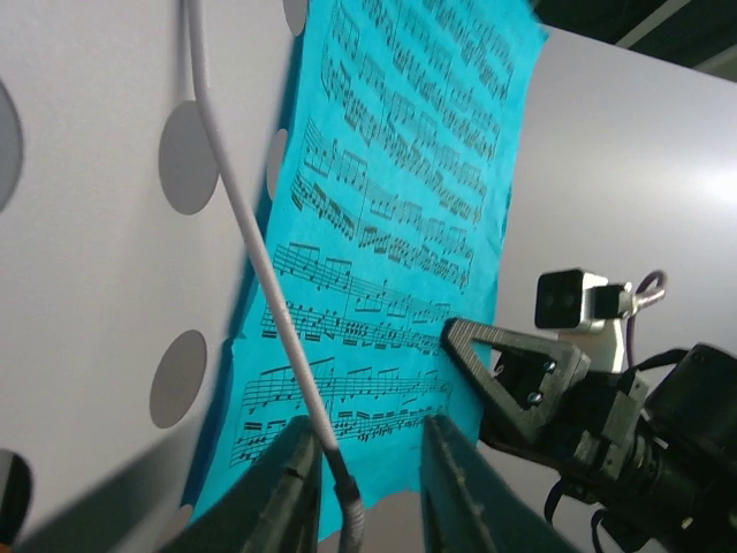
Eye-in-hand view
Query: Quick one: depth of the spot at (536, 99)?
Result: 56 centimetres.
Query: For this image, determine the depth of the spot at (552, 399).
Result: 25 centimetres.
Query: Next: depth of the spot at (571, 194) minus depth of the spot at (624, 290).
Result: 30 centimetres.
Query: The spot at (556, 50) is less than 100 centimetres from camera, true?
Result: Yes.
Query: Is the spot at (443, 446) less than 10 centimetres out from the lens?
Result: Yes.
